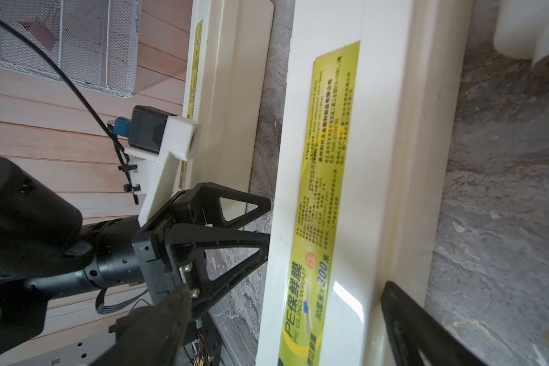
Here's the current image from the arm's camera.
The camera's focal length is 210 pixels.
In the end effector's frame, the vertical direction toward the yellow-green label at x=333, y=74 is up.
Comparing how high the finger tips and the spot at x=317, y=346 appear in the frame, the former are higher.
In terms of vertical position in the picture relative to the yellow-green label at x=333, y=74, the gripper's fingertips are further down.
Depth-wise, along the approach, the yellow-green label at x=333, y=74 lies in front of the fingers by 6 centimeters.
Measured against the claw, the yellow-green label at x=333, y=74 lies right.
